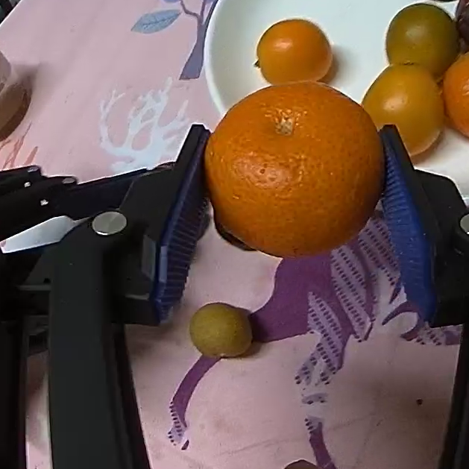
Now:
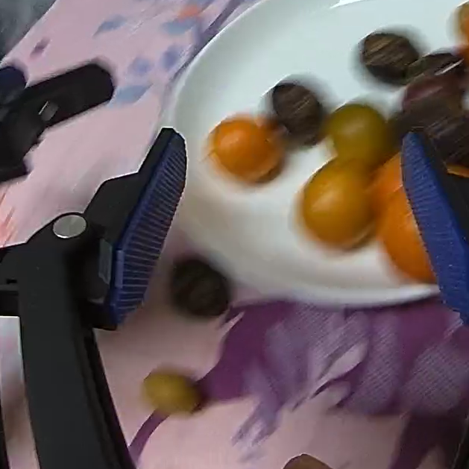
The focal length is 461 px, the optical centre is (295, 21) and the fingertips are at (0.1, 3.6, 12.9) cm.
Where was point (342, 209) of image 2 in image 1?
[410, 115]
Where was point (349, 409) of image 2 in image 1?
[423, 336]
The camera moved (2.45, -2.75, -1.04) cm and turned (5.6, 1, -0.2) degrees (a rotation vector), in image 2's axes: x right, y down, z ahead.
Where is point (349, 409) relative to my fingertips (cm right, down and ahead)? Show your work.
Match in image 1: (423, 336)
Lens distortion: too large to triangulate
Depth ≈ 13.9 cm
Right of the camera ≈ 2.2 cm
Down from the camera ≈ 16.1 cm
From the fingertips = (right, down, depth) − fingertips = (2.2, 16.1, 13.9) − (0.1, 3.6, 12.9) = (2.1, 12.5, 1.0) cm
If I closed now, would that point be between the fingertips? no
